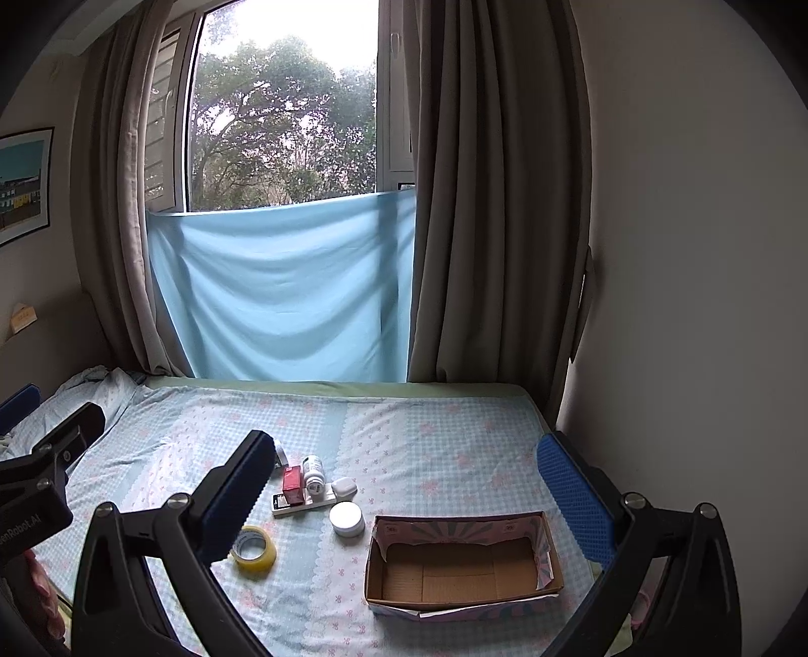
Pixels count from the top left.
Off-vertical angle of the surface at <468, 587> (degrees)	86
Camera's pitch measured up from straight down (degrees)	64
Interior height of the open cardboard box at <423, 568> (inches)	3.9
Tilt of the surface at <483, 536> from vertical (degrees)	7
